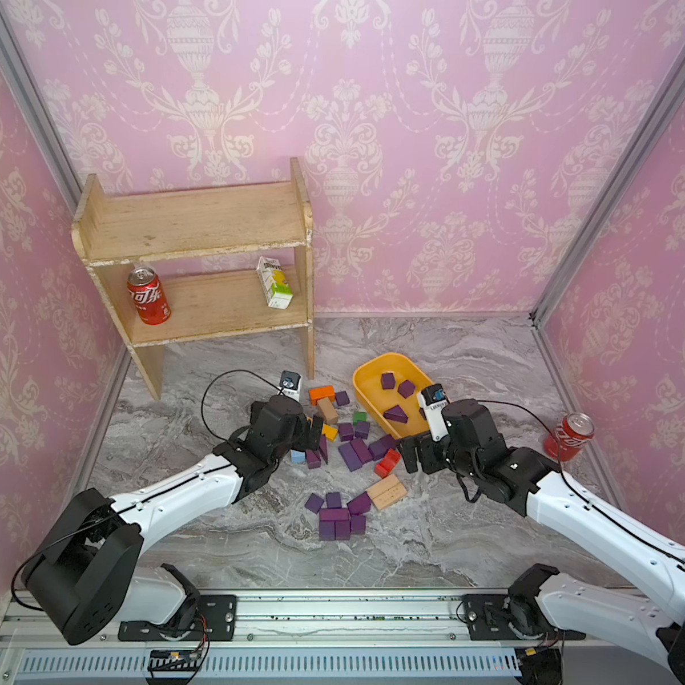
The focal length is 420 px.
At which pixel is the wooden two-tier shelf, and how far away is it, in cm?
(204, 305), 95.9 cm
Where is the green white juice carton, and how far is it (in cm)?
(274, 281), 92.5 cm
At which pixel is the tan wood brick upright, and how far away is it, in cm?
(329, 412), 100.0 cm
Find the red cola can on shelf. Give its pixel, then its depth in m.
(145, 290), 0.839 m
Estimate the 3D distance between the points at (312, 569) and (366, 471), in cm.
23.0
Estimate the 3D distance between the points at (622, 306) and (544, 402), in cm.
27.3
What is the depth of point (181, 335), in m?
0.899
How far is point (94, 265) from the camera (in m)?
0.727
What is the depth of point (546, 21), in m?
0.723
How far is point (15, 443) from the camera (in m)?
0.791
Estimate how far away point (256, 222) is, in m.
0.795
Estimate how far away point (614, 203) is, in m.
0.948
